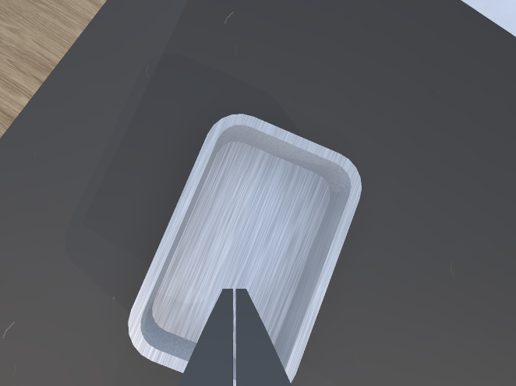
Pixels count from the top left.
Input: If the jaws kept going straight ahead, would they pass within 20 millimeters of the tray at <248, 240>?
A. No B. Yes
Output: A
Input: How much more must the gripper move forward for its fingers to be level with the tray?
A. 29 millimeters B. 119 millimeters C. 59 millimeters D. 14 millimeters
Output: B
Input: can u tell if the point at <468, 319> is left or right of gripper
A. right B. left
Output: A
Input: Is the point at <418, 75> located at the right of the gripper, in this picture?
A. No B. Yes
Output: B
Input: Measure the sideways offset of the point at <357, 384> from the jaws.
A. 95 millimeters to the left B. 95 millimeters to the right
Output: B
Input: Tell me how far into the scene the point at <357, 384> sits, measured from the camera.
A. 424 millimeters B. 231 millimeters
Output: B
